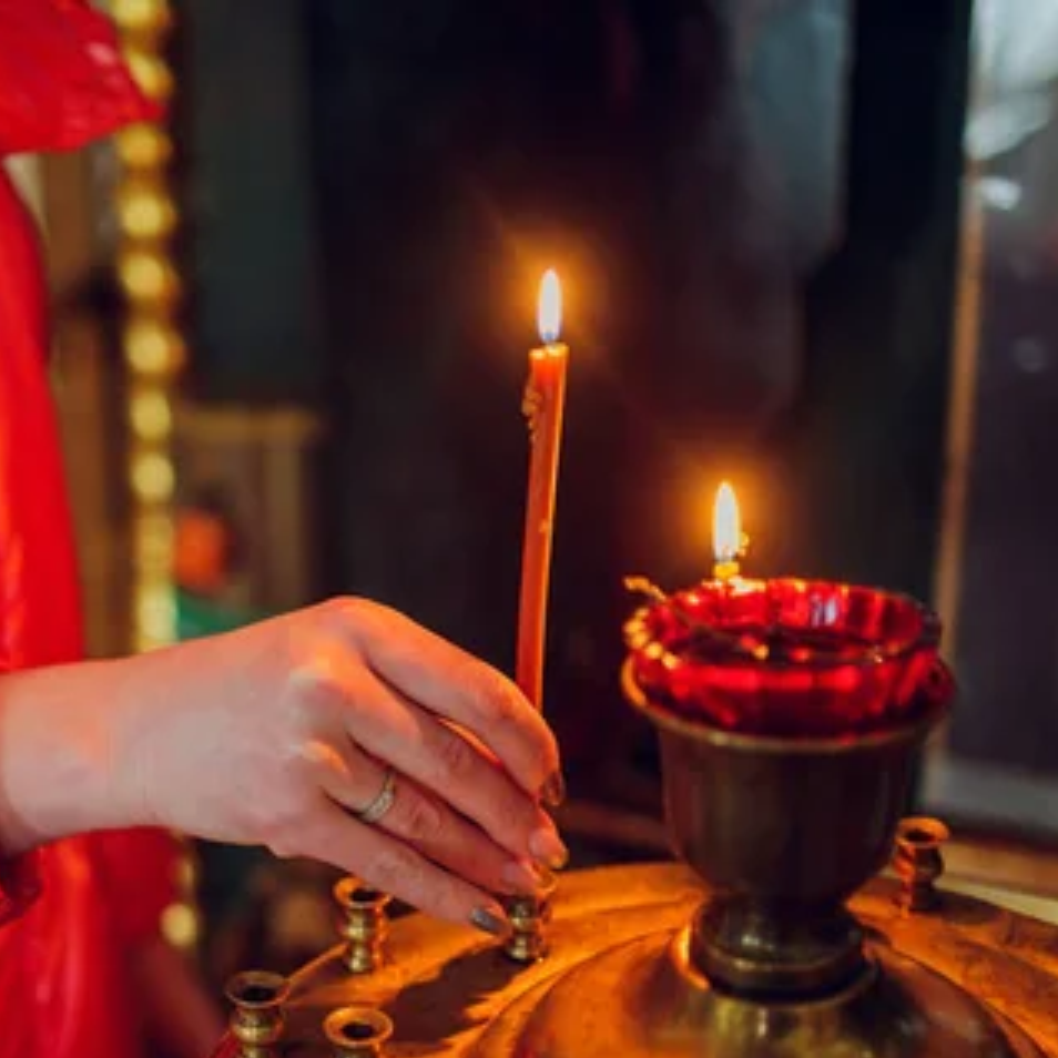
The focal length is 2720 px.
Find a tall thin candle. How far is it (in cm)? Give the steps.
Position in the image: (540, 480)
Edges: (530, 700), (553, 271)
Apparent span = √((553 − 530)² + (700 − 271)²) = 430 px
True span ≈ 13.0 cm
Depth = focal length × true span ÷ apparent span = 2720 × 13.0 ÷ 430 = 82.2 cm
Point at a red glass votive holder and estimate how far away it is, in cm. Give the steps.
Position in the image: (790, 657)
Edges: (627, 647), (943, 663)
Apparent span = √((943 − 627)² + (663 − 647)²) = 316 px
True span ≈ 8.9 cm
Depth = focal length × true span ÷ apparent span = 2720 × 8.9 ÷ 316 = 76.6 cm
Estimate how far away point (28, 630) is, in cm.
110.9
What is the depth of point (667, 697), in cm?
77.5
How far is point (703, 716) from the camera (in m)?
0.765
